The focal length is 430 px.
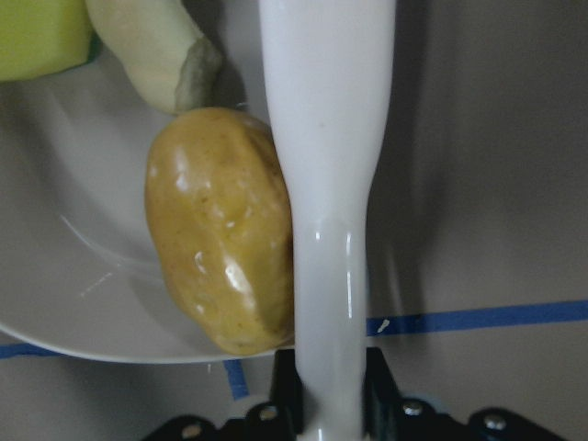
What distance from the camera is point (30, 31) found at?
0.153 m

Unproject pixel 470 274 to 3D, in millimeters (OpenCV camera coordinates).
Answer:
(77, 23, 187)

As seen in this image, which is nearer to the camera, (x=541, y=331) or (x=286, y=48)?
(x=286, y=48)

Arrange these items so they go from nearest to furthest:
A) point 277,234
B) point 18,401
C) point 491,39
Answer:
1. point 277,234
2. point 491,39
3. point 18,401

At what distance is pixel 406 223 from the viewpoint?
18.5 cm

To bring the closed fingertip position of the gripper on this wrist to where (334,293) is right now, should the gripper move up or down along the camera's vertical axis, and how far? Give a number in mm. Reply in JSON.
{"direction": "up", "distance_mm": 37}

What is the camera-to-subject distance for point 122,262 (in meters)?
0.204

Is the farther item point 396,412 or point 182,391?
point 182,391

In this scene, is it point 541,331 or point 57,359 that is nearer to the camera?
point 541,331

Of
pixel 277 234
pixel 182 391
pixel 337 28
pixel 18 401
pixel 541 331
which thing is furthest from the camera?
pixel 18 401

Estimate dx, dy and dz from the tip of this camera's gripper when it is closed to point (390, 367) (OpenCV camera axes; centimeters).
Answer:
(3.5, 1.4, 5.0)

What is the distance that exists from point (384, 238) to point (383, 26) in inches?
3.78

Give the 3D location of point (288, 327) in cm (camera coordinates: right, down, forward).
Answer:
(-0.2, 3.5, 14.2)

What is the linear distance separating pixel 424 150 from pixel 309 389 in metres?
0.104

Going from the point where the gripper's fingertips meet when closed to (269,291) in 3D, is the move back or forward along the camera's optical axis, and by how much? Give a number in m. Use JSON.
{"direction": "back", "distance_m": 0.025}

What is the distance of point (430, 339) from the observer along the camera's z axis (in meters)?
0.201

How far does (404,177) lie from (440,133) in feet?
0.073

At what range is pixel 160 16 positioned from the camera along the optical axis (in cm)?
16.0

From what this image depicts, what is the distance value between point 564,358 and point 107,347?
0.645ft

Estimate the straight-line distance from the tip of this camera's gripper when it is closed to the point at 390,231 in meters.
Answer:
0.067

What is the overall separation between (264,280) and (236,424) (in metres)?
0.042

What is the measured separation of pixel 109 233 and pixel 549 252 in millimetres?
198

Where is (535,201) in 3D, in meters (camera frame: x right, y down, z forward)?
(0.097, -0.008, 0.172)

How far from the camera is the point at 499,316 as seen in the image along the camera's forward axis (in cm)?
19.1

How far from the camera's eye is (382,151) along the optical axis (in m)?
0.177

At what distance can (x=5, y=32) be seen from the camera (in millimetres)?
151

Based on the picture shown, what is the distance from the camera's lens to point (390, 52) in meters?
0.120
